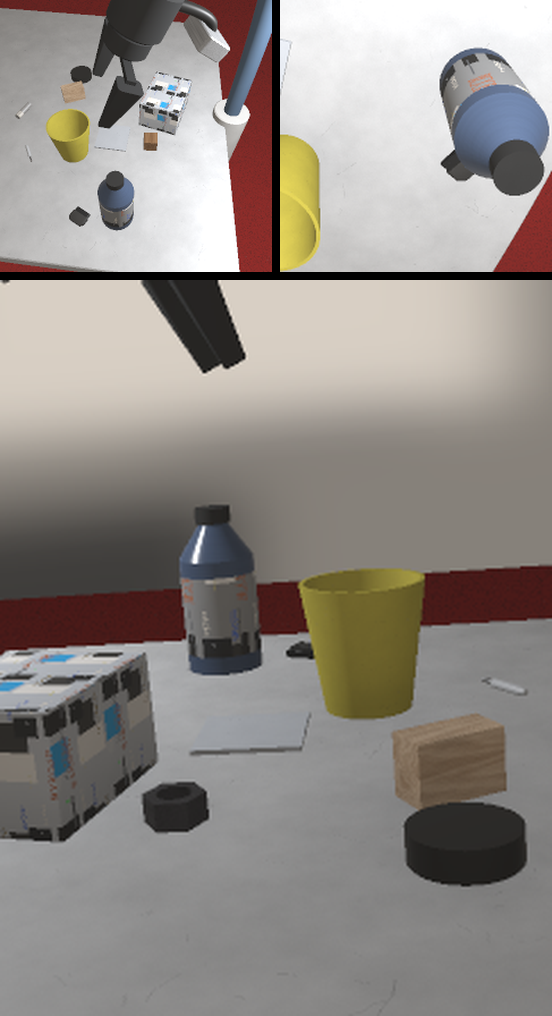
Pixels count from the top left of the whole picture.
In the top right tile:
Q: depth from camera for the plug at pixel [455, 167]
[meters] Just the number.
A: 0.379
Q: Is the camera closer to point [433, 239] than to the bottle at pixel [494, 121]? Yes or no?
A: no
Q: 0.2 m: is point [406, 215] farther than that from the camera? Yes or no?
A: yes
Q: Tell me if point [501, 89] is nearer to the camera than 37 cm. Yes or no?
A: yes
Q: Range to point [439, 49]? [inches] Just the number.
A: 13.2
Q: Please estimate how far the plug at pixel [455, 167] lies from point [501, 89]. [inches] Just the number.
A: 5.3
